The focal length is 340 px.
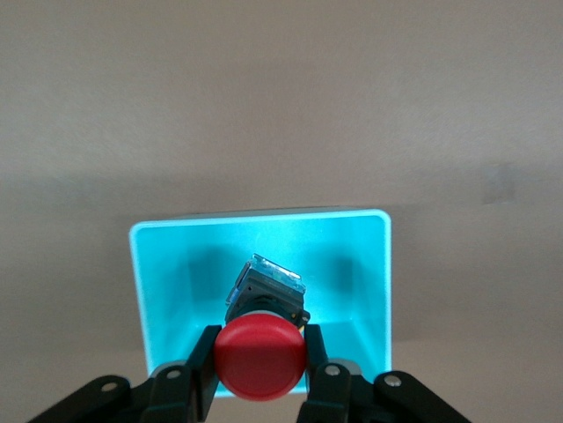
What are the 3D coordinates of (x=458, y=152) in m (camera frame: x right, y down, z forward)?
(0.126, -0.045, 0.244)

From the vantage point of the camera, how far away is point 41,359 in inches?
10.49

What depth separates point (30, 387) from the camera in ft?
0.886

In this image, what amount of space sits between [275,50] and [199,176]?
10.2cm

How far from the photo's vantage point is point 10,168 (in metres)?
0.242

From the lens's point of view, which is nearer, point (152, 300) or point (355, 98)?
point (152, 300)

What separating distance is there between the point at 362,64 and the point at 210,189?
0.137 meters

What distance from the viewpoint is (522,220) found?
25.3 cm

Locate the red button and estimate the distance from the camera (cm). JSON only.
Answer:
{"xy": [261, 355], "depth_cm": 13.0}

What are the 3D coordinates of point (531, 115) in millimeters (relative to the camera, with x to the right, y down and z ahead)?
(176, -71, 240)

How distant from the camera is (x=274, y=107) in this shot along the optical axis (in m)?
0.237

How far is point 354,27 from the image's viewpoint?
0.229 metres

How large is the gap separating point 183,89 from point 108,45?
0.057m

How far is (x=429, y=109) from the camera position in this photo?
239 millimetres

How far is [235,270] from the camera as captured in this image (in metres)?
0.256

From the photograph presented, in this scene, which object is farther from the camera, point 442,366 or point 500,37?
point 442,366

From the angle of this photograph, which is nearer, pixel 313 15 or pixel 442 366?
pixel 313 15

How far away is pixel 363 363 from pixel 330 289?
2.29 inches
